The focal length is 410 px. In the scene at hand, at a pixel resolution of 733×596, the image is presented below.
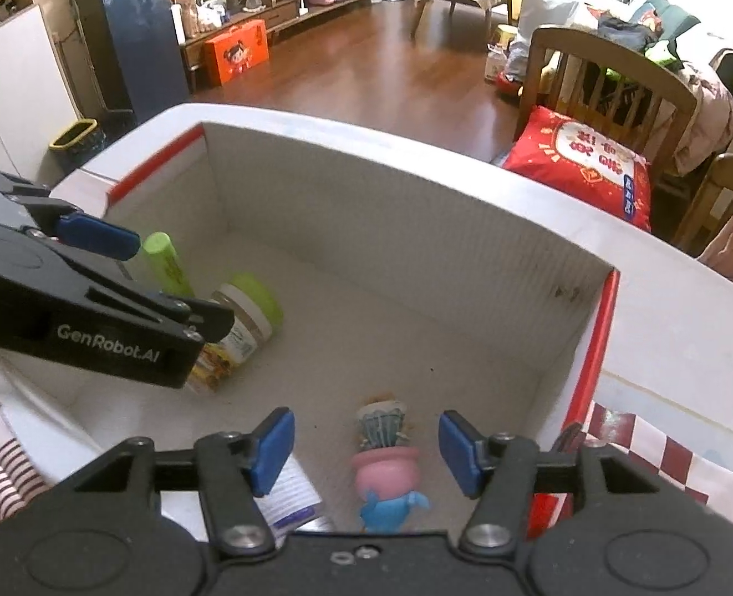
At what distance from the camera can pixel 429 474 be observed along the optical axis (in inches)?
8.49

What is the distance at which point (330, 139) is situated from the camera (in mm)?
427

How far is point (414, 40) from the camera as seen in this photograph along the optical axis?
8.879 feet

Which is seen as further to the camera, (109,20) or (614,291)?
(109,20)

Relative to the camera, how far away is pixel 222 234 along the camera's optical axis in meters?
0.328

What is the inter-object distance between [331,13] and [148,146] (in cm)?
357.9

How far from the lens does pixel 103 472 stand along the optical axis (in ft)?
0.225

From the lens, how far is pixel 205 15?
1986 millimetres

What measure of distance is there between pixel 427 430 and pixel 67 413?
0.788 feet

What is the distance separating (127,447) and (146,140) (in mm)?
505

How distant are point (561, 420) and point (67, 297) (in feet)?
0.545

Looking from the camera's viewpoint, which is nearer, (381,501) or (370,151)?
(381,501)

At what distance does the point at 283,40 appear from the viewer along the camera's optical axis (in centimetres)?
269.5

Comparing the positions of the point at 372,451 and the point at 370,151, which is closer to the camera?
the point at 372,451

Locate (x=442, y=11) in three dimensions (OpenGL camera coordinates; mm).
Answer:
(720, 2762, -3225)

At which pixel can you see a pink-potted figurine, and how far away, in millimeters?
[386,453], 198 millimeters

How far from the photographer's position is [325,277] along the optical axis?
30.1 cm

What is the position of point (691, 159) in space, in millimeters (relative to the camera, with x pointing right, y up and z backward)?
(1274, 570, -1188)
